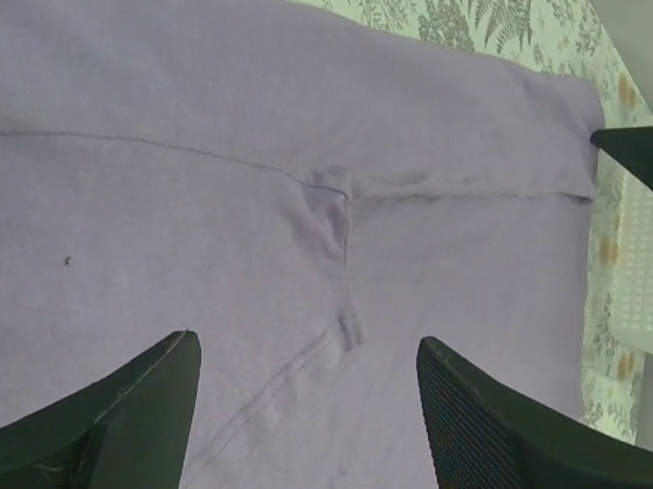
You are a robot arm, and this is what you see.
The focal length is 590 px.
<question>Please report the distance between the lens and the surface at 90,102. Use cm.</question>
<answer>21.9 cm</answer>
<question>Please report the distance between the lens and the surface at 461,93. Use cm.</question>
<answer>41.1 cm</answer>
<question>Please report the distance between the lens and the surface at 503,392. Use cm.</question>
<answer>10.0 cm</answer>
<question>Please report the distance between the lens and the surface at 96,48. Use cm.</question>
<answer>22.0 cm</answer>
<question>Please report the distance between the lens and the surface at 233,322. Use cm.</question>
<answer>27.3 cm</answer>
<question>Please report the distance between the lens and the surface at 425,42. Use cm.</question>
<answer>38.6 cm</answer>
